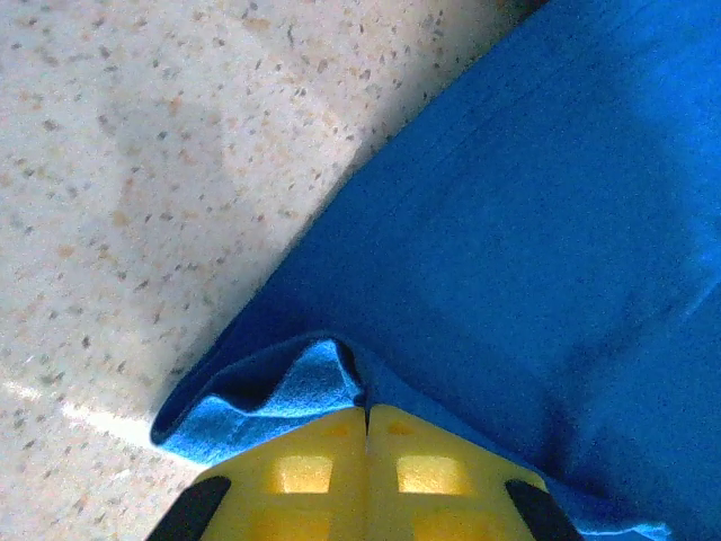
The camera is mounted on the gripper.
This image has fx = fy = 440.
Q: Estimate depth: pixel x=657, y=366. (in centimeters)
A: Around 21.5 cm.
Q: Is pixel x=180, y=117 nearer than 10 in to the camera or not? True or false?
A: True.
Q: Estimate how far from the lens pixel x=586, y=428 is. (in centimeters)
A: Looks like 21.1 cm.
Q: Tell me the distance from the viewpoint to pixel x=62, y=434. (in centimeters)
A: Roughly 13.6 cm from the viewpoint.
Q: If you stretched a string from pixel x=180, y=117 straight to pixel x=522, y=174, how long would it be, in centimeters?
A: Looks like 12.1 cm.
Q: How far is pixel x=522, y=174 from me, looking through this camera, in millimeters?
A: 166 mm or so.
